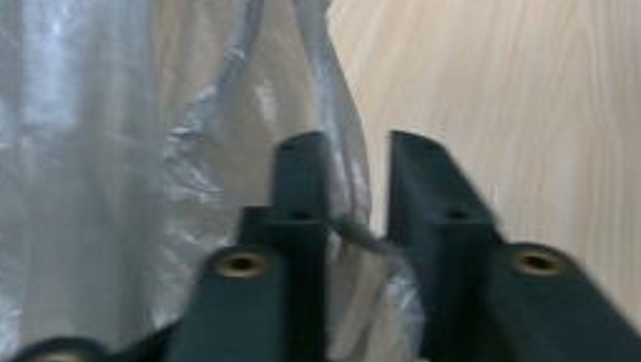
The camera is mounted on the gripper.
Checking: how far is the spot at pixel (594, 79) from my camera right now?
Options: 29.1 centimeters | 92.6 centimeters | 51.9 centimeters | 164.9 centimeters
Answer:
29.1 centimeters
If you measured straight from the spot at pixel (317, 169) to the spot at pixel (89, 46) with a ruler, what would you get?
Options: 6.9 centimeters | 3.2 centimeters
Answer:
6.9 centimeters
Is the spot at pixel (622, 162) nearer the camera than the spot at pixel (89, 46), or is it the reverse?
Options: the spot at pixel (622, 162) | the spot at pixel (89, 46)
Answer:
the spot at pixel (89, 46)
